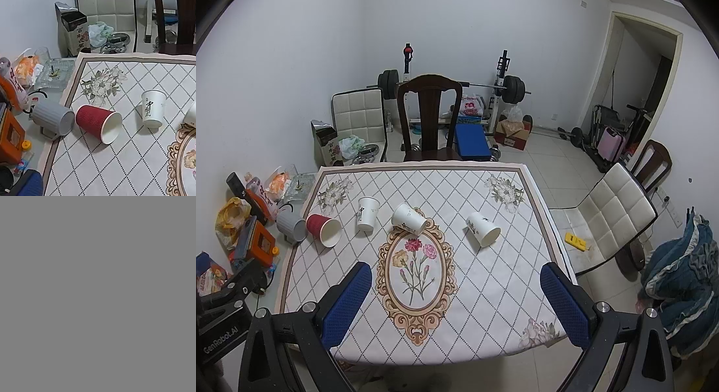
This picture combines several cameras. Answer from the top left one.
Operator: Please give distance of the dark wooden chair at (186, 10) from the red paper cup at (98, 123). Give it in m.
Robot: 1.019 m.
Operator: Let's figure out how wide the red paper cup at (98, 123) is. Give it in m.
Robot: 0.074 m.
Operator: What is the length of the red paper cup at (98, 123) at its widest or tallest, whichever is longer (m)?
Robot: 0.127 m.
